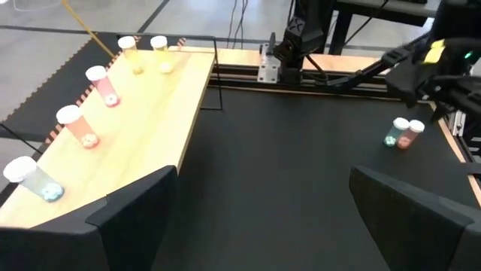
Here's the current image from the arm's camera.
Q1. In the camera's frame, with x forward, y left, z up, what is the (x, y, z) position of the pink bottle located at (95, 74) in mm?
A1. (352, 214, 93)

